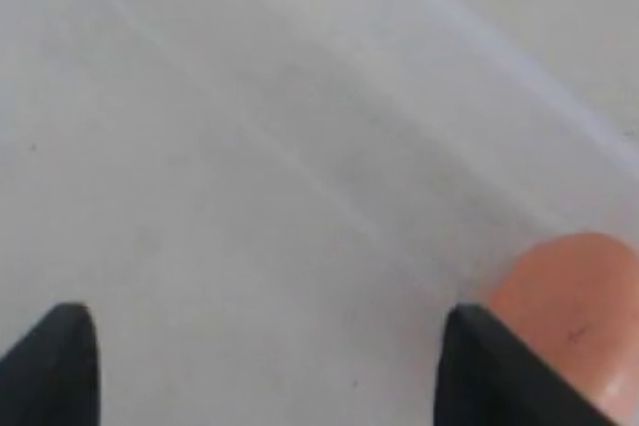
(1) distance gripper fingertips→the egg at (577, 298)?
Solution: About 11.3 cm
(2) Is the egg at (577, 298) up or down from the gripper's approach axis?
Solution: Down
